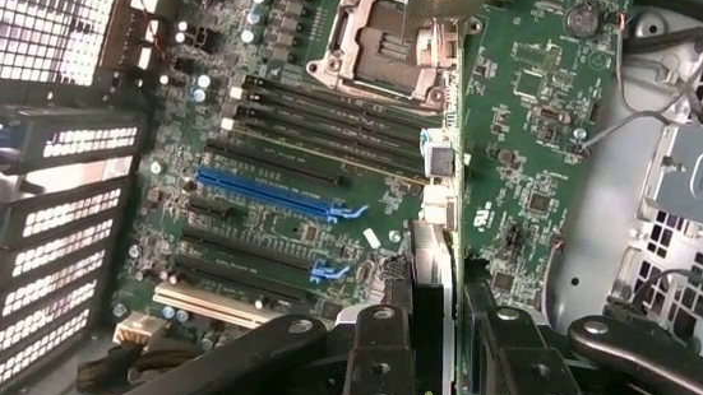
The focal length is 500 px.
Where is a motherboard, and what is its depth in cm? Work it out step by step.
Pixel: (304, 106)
Opposite edges: (145, 84), (577, 191)
Size in the image = sqrt((577 - 145)^2 + (191 - 84)^2) = 445 px
Physical size ≈ 29.4 cm
Distance from the camera = focal length * physical size / size in the image = 500 * 29.4 / 445 = 33.0 cm
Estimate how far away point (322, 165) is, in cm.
33.1
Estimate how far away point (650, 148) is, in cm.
35.1
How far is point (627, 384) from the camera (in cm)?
9.6
